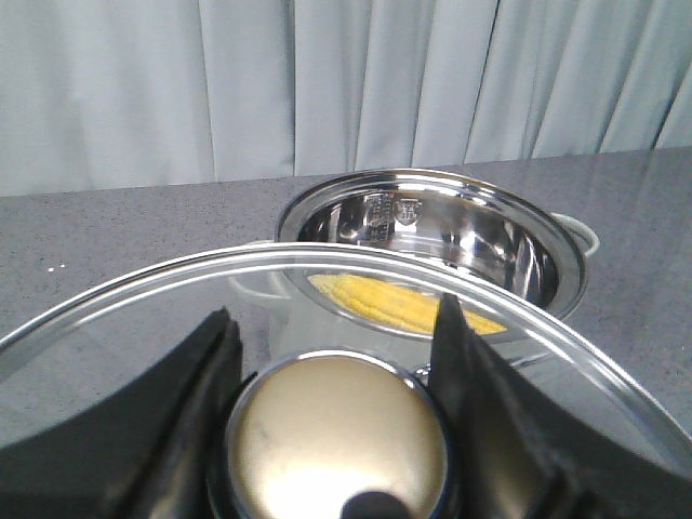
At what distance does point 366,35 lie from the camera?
714mm

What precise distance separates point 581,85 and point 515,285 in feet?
1.788

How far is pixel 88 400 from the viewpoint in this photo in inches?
16.84

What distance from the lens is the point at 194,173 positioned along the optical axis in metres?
0.750

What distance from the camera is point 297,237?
41.1cm

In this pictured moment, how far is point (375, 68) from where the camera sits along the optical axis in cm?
73.5

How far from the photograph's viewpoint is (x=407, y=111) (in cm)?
80.0

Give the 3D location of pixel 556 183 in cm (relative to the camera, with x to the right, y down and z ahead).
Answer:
(32.5, -8.1, 82.7)

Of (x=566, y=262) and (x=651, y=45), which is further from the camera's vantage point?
(x=651, y=45)

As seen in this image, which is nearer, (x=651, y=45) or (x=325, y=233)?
(x=325, y=233)

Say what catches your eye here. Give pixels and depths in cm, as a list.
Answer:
- brushed gold lid knob (335,444): 9.1 cm

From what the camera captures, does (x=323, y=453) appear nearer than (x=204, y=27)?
Yes

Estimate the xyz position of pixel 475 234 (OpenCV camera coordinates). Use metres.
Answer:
(0.120, -0.001, 0.497)

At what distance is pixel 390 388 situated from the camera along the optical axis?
10.1cm

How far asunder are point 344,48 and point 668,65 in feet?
1.839

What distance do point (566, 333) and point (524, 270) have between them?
26.9 centimetres

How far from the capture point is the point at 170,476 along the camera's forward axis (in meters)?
0.077

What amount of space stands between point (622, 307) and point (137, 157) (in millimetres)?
620
